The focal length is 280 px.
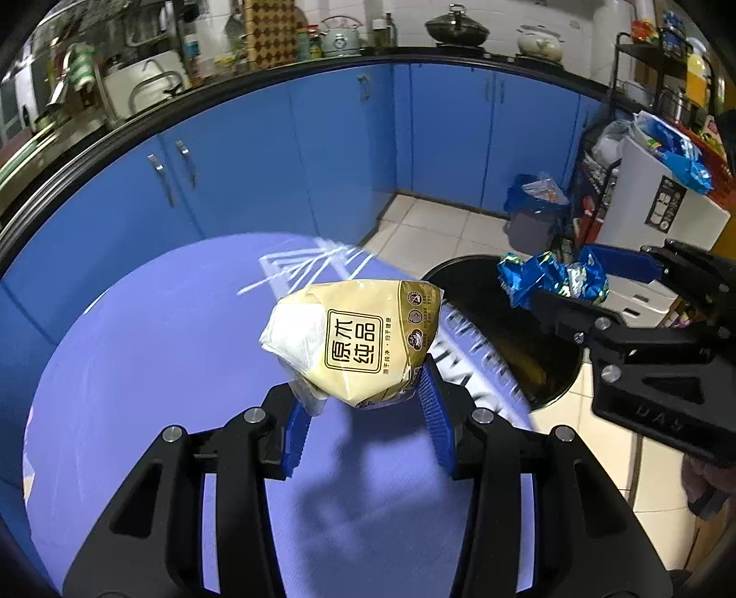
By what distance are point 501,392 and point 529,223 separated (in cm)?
108.0

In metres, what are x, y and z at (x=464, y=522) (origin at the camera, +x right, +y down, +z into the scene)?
(0.056, 0.129, 0.118)

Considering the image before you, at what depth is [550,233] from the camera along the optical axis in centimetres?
98.9

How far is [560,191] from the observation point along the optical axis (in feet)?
2.942

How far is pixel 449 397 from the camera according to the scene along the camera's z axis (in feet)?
0.286

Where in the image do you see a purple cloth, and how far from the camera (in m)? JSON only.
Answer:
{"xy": [161, 349], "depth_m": 0.212}

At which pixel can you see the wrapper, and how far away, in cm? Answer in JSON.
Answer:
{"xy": [552, 278], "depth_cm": 13.2}

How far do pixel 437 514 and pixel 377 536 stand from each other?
0.036m

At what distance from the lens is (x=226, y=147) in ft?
1.565

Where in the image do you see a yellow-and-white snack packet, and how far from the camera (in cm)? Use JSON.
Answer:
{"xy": [354, 343], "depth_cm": 10.6}

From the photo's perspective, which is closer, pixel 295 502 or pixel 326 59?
pixel 295 502

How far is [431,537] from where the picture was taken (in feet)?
0.374

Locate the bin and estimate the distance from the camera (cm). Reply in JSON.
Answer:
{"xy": [465, 280], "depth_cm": 38.3}

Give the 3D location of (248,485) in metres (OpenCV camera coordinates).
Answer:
(-0.027, 0.043, 0.050)

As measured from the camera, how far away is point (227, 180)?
20.25 inches

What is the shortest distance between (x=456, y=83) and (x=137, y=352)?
131.8 centimetres

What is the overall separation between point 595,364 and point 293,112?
76.9 cm

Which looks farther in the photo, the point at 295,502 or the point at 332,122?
the point at 332,122

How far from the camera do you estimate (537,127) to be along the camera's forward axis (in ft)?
2.863

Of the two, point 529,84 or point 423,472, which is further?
point 529,84

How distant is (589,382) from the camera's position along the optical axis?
708 millimetres
